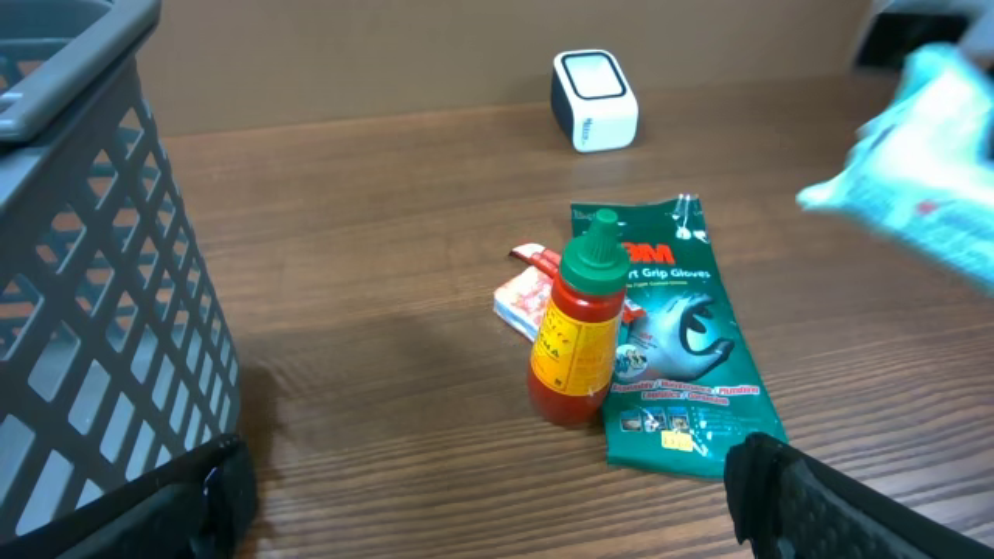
Gripper's leading side when heading for the green lid, camera view: left or right? Right
Is more or less of the packet at x=688, y=402 found on the photo's right half than on its left half? More
Taking the gripper as zero, is the packet at x=688, y=402's sideways error toward the camera's right or left? Right
Would a line sliding down from the top of the photo reach the green lid before the packet at x=688, y=402? Yes
After a vertical cut through the gripper's center, which piece, left or right, should I keep to get rid of the sauce bottle at x=578, y=333? Left
